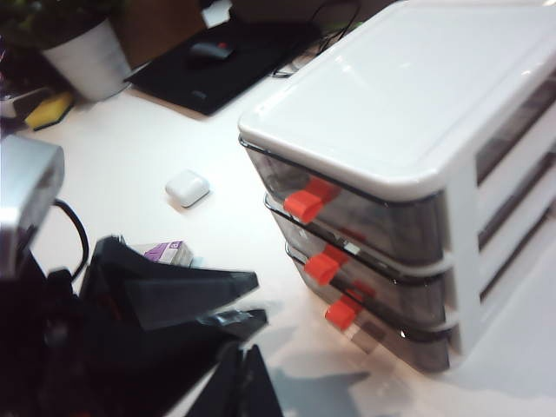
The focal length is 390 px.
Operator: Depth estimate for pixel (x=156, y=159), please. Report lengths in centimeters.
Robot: Its depth is about 59.2 centimeters.
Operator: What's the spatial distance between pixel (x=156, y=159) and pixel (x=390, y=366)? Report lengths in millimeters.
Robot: roughly 456 millimeters
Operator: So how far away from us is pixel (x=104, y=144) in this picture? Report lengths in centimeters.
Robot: Close to 69.7 centimeters.
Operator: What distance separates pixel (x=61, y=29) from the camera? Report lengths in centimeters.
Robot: I'd say 77.8 centimeters.
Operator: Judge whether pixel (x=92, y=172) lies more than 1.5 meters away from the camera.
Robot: no
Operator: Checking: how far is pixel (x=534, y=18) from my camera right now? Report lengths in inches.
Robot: It's about 8.2 inches away.
